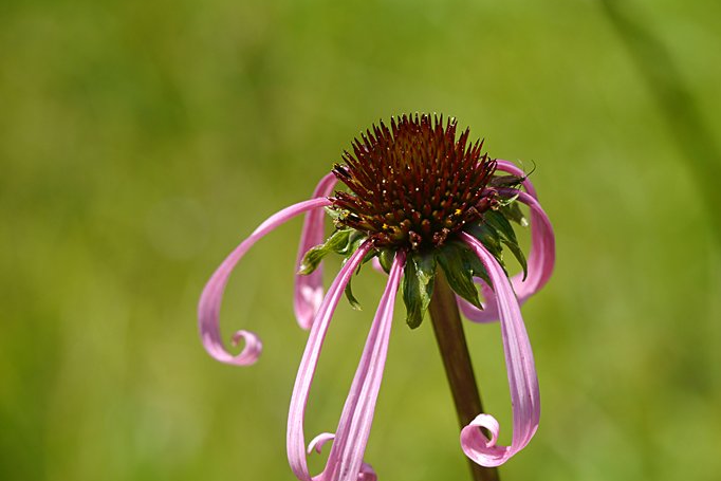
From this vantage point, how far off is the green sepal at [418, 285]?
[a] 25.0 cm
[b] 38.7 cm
a
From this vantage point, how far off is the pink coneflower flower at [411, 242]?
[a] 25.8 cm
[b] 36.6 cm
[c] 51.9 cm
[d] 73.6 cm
a
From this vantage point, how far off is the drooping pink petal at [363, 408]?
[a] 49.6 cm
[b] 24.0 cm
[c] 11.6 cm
b
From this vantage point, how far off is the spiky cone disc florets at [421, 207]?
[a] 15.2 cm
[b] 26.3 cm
b
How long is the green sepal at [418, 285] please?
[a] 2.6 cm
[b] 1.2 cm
b
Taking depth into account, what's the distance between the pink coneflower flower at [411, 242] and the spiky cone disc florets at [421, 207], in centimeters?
0.8 cm
